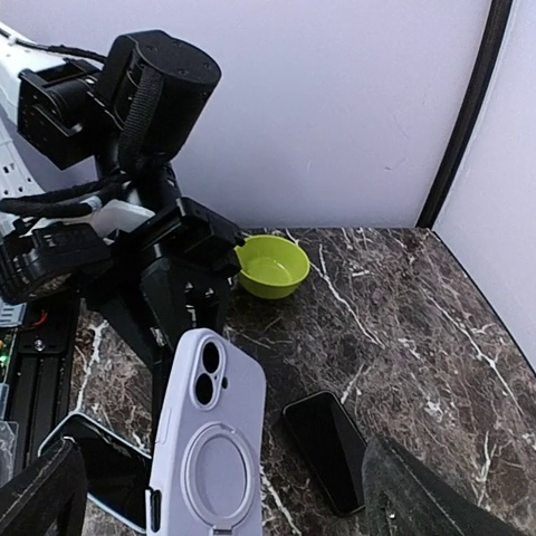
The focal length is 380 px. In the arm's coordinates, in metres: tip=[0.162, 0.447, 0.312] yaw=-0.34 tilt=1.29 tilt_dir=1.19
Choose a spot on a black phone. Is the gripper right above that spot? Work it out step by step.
Black phone: at (329, 446)
Going straight down, the gripper lands at: (203, 519)
Error right in the image ≈ 0.153 m
Error up in the image ≈ 0.122 m
Image right, in the arm's axes = (cos(yaw), sin(yaw)) = (cos(-0.34), sin(-0.34)) = (0.943, -0.333)
Image up, in the arm's axes = (-sin(yaw), cos(yaw)) = (0.333, 0.943)
Move = error right × image right + error up × image up = 0.153 × (0.943, -0.333) + 0.122 × (0.333, 0.943) = (0.185, 0.064) m
New position = tip + move = (0.162, 0.447) + (0.185, 0.064) = (0.347, 0.511) m
Length of the move = √(0.185² + 0.064²) = 0.196 m
Lined up (within 0.02 m)? 0.196 ≥ 0.02, so no
